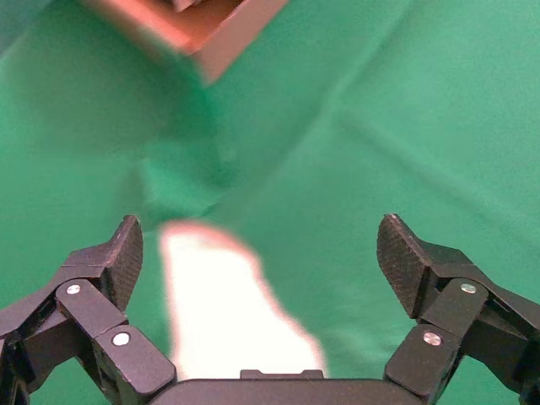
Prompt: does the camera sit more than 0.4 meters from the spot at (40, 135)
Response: No

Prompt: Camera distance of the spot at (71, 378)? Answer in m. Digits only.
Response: 0.238

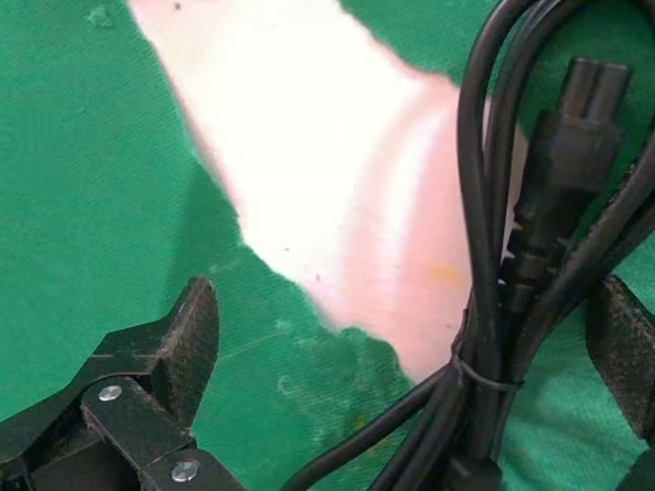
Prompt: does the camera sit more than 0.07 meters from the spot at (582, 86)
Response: Yes

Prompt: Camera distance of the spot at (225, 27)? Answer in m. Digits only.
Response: 0.176

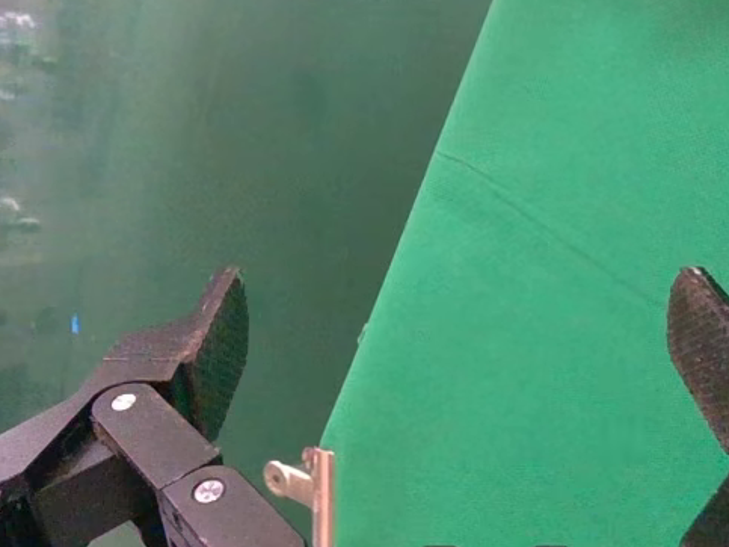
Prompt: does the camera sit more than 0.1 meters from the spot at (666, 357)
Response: Yes

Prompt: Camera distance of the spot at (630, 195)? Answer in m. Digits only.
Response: 0.270

